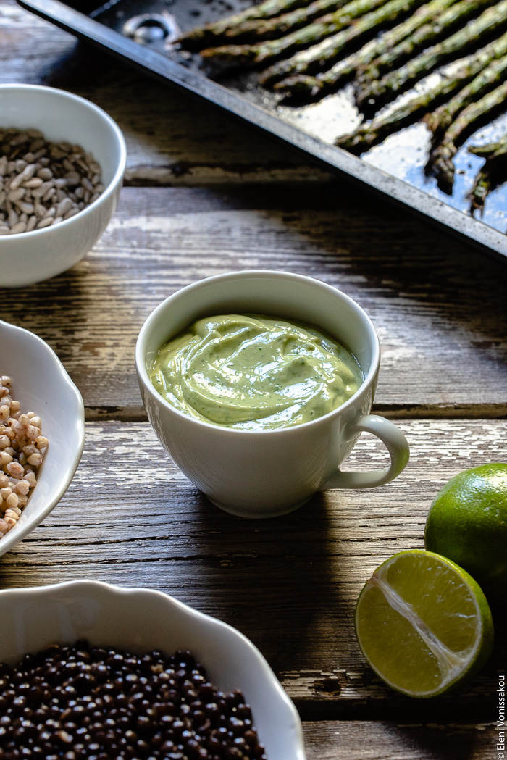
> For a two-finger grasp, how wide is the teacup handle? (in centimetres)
2.3cm.
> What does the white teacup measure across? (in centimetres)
8.8cm.
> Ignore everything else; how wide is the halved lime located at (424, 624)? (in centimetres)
5.0cm.
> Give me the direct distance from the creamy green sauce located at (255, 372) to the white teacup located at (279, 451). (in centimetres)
4.5cm.
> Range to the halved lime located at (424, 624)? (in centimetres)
39.2cm.
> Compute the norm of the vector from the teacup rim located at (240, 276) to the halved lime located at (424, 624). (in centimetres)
15.5cm.
